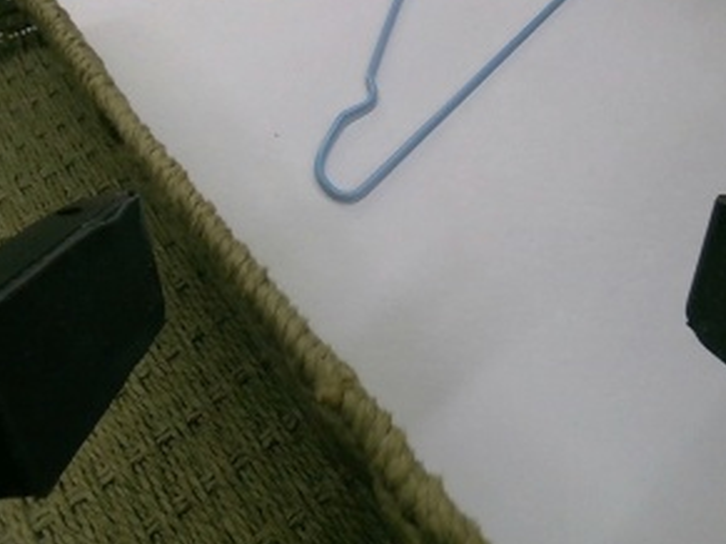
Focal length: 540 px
Operator: what's the gap in depth from the white sheet at pixel x=614, y=273 to the spot at x=649, y=23
Robot: 98 millimetres.
Operator: what's the gap in depth from the spot at x=298, y=452 to the spot at x=639, y=250
Robot: 46 millimetres.
Operator: what's the gap in depth from the spot at x=205, y=477 to the spot at x=155, y=88
Robot: 110 millimetres.
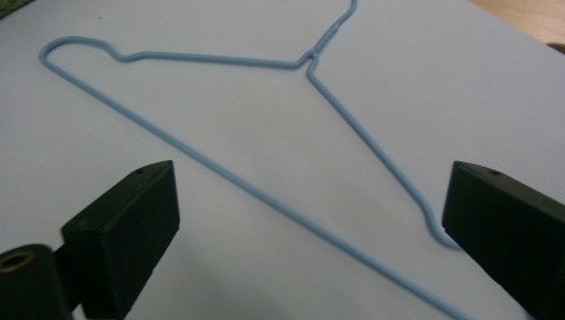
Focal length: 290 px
Operator: what's the gap in depth from the spot at x=511, y=278 to the spot at x=495, y=112
Robot: 141 millimetres.
Operator: what's the gap in depth from the spot at x=331, y=275 to the spot at x=417, y=102
Robot: 41 millimetres.
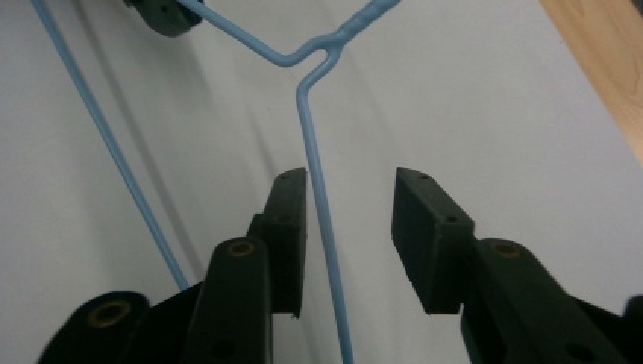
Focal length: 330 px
Operator: what's the gap in depth from the spot at x=557, y=287 to the spot at x=414, y=61
Robot: 144 millimetres.
